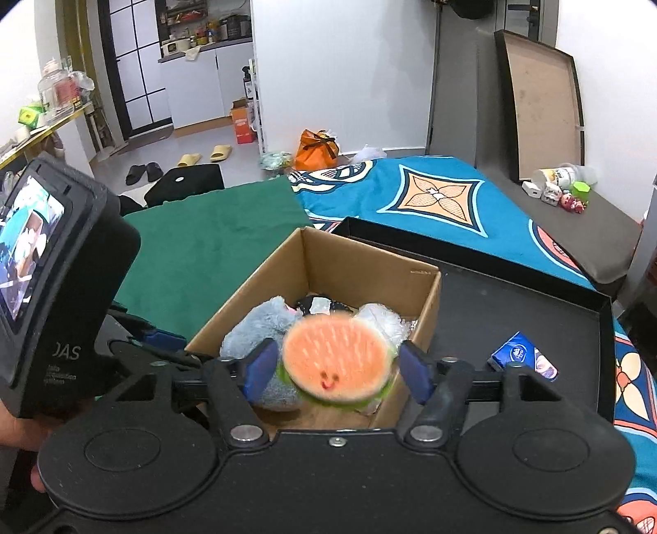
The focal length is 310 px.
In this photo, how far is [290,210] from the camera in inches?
19.23

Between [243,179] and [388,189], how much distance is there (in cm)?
111.5

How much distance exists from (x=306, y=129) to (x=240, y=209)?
1.002m

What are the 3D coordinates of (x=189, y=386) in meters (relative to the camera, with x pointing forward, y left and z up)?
(0.080, 0.045, -0.035)

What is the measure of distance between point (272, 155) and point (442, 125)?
844mm

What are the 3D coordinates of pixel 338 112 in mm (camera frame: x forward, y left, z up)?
(1308, -2, 742)

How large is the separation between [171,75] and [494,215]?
8.043ft

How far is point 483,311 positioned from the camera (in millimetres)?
318

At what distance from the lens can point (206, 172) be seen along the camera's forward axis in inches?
42.43

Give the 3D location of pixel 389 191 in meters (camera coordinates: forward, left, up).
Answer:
(0.515, -0.089, 0.137)

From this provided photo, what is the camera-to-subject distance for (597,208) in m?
0.548

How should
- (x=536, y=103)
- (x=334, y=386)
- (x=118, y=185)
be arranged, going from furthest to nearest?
(x=118, y=185) → (x=536, y=103) → (x=334, y=386)

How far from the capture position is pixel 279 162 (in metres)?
1.248

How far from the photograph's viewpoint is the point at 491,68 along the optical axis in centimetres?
51.9

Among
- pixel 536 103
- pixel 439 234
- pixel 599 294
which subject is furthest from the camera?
pixel 536 103

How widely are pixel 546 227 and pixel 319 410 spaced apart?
52.2 cm

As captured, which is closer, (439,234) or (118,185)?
(439,234)

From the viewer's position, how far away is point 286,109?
1.254 meters

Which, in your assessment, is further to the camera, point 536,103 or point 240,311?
point 536,103

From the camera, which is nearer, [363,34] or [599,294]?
[599,294]

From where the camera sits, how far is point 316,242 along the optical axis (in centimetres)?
29.7

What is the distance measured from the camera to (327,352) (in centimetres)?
12.0

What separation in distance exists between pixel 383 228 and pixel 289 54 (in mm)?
1142
